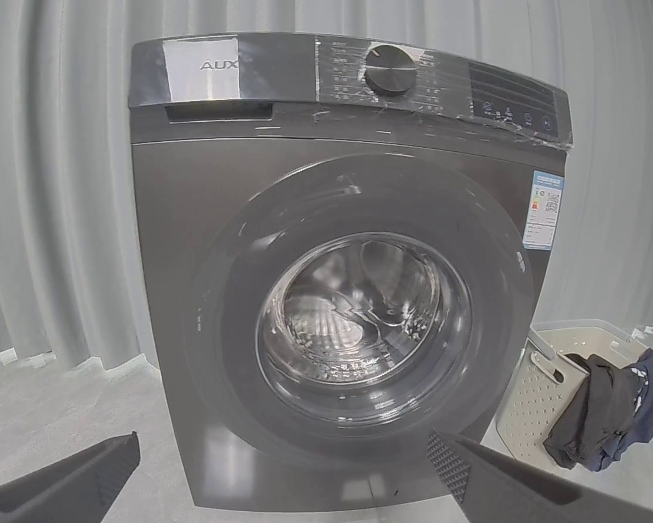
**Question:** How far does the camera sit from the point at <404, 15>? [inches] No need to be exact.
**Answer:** 29 inches

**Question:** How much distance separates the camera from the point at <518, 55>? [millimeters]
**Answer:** 853 millimeters

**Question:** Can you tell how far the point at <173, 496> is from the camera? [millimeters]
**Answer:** 523 millimeters

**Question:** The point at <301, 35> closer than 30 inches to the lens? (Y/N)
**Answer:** Y

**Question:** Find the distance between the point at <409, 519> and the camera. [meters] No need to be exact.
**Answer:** 0.55 meters

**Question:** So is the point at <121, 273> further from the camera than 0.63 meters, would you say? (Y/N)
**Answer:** Y

